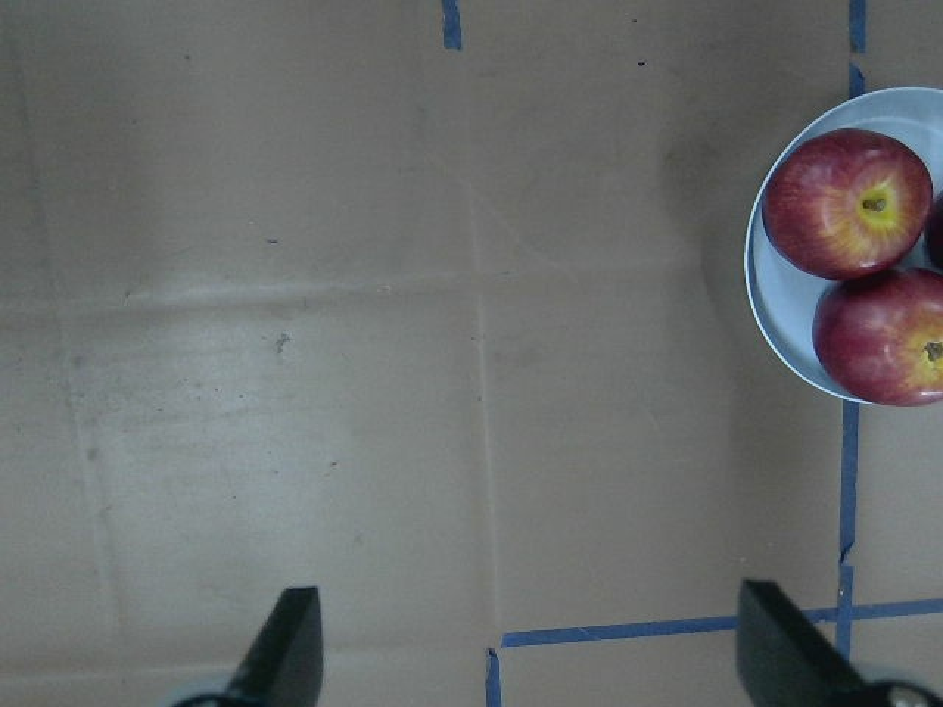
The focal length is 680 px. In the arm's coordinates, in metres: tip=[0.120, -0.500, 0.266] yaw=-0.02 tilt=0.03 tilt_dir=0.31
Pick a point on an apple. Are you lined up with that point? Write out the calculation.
Apple: pixel (846, 202)
Spot straight below the gripper: (484, 408)
Error right in the image ≈ 0.181 m
Error up in the image ≈ 0.114 m
Image right, in the arm's axes = (cos(yaw), sin(yaw)) = (cos(-0.02), sin(-0.02)) = (1.000, -0.020)
Image up, in the arm's axes = (-sin(yaw), cos(yaw)) = (0.020, 1.000)
Move = error right × image right + error up × image up = 0.181 × (1.000, -0.020) + 0.114 × (0.020, 1.000) = (0.183, 0.110) m
Target = tip + move = (0.120, -0.500) + (0.183, 0.110) = (0.303, -0.390) m
Distance to move = √(0.183² + 0.110²) = 0.214 m
Lined up (within 0.02 m)? 0.214 ≥ 0.02, so no
